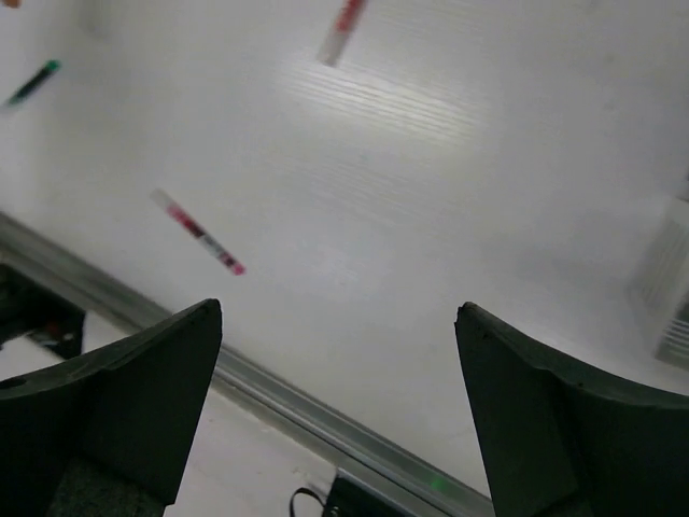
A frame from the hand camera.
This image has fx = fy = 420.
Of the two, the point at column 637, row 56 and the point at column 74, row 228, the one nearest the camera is the point at column 637, row 56.
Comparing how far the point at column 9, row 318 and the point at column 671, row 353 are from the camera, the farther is the point at column 9, row 318.
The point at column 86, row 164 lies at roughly 51.4 cm from the camera.
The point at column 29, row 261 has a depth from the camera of 61.8 cm.
